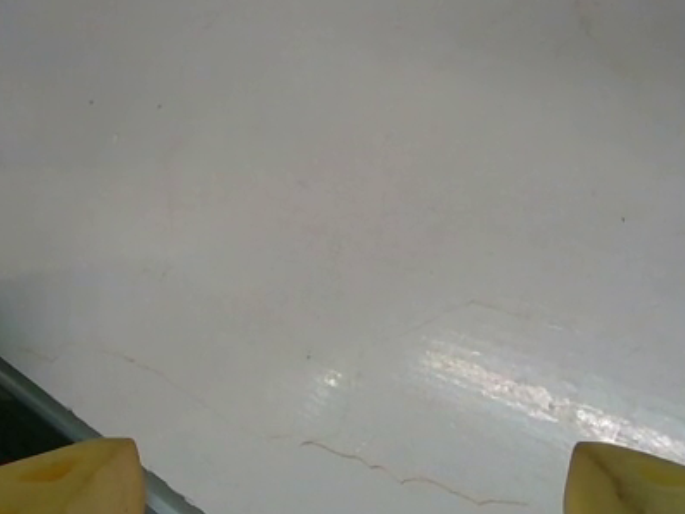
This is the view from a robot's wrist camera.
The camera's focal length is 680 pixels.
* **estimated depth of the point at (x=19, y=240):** 417 mm
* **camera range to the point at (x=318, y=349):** 266 mm
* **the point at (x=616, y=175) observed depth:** 185 mm
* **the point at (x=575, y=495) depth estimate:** 93 mm
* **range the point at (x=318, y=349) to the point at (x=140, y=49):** 167 mm
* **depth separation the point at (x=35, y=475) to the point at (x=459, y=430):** 148 mm
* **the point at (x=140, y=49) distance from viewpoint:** 316 mm
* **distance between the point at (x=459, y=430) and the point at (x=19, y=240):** 311 mm
